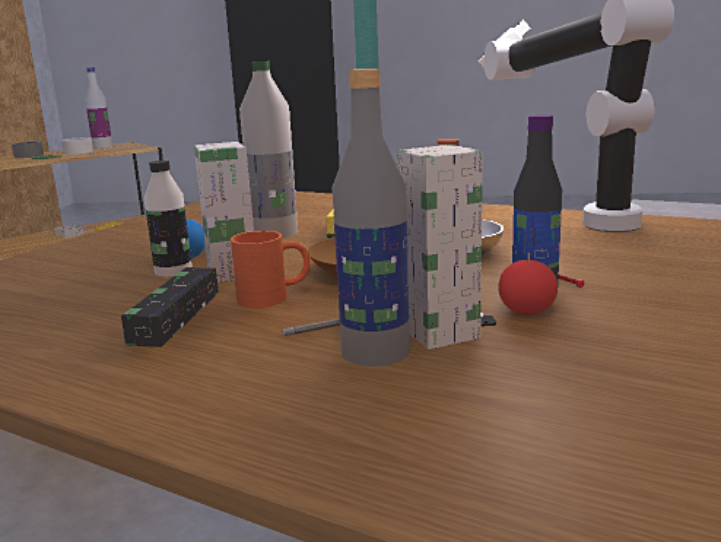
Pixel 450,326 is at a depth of 0.76 meters.
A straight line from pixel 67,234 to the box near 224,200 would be 1.80 meters long.
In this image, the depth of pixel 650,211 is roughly 2.68 meters.
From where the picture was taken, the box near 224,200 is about 0.98 meters away.
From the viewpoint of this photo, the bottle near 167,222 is 1.03 meters away.
